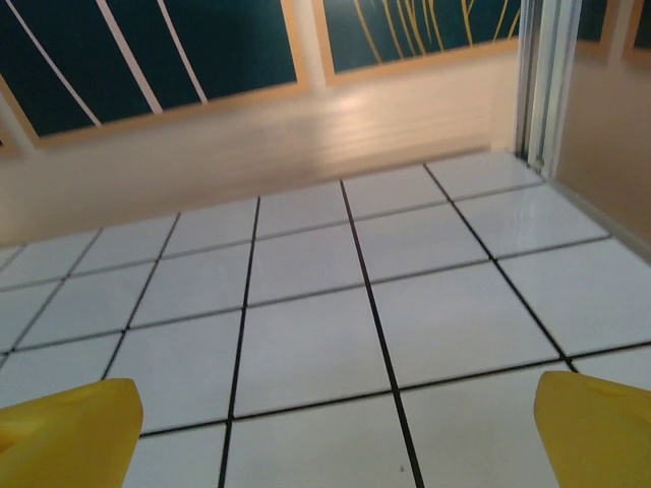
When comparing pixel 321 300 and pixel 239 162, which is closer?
pixel 321 300

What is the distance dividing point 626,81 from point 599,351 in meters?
0.273

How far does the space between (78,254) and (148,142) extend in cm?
15.0

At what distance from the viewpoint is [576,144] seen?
1.450ft

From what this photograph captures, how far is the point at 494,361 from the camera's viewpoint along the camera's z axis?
0.786 feet

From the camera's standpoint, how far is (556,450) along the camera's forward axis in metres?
0.086

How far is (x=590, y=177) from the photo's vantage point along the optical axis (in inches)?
16.66

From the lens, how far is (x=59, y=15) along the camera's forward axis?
0.402 metres

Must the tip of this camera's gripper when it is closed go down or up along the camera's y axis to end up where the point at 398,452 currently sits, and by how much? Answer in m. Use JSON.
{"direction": "down", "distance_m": 0.071}

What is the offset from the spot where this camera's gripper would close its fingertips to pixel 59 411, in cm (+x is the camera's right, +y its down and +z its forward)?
(-5.2, -0.4, -1.8)

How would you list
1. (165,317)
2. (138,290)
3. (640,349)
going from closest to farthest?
(640,349) < (165,317) < (138,290)

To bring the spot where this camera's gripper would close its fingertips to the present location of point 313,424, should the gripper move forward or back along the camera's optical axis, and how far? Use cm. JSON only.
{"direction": "forward", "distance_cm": 13.4}

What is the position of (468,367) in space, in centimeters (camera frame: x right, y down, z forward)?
(8.6, 7.1, 23.9)

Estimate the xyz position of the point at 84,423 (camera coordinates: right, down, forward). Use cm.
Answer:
(-4.6, 3.3, 7.6)

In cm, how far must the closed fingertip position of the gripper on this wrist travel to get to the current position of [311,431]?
14.8

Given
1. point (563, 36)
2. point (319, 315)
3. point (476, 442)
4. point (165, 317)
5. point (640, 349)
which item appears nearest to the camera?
point (476, 442)

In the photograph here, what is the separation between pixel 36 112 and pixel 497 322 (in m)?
0.516

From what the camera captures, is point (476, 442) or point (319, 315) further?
point (319, 315)

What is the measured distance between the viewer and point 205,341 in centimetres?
29.8

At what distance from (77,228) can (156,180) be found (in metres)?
0.129

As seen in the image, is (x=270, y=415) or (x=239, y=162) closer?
(x=270, y=415)

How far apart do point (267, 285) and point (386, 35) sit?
0.993 ft

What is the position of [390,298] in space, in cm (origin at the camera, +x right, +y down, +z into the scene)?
(4.8, 3.7, 30.0)

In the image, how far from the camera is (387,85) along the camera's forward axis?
462 mm

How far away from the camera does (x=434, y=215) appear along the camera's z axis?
1.257 ft

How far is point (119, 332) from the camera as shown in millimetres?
323

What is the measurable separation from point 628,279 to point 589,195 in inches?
7.43
